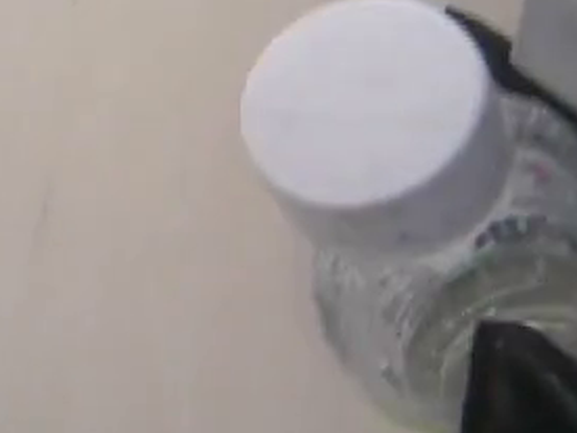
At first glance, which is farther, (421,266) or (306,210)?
(421,266)

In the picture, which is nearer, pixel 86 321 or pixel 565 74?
pixel 565 74

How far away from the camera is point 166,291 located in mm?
426

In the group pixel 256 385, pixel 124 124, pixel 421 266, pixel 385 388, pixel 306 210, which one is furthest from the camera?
pixel 124 124

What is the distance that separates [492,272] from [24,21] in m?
0.39

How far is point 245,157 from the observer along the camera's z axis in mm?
440

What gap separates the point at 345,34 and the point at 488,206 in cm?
3.5

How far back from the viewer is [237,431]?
39.3 cm

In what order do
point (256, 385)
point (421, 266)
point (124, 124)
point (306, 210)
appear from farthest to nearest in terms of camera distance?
1. point (124, 124)
2. point (256, 385)
3. point (421, 266)
4. point (306, 210)

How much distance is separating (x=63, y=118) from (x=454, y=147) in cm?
36.1

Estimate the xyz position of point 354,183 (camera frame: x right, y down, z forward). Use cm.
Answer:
(1.0, -0.5, 15.1)

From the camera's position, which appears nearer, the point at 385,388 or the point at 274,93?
the point at 274,93

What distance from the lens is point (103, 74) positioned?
486 mm

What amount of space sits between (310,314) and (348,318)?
0.20 m

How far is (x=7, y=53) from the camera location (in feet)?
1.68

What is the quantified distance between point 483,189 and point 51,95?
36.7 centimetres

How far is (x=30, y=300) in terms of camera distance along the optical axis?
44.7 cm

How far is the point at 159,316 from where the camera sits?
1.386ft

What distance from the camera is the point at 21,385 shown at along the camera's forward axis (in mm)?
431

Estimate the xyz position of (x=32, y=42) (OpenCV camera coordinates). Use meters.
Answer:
(-0.130, -0.088, 0.510)

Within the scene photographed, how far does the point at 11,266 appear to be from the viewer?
18.03 inches

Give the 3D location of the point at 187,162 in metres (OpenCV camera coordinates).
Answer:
(-0.044, -0.024, 0.449)

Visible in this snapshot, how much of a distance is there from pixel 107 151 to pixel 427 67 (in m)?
0.33
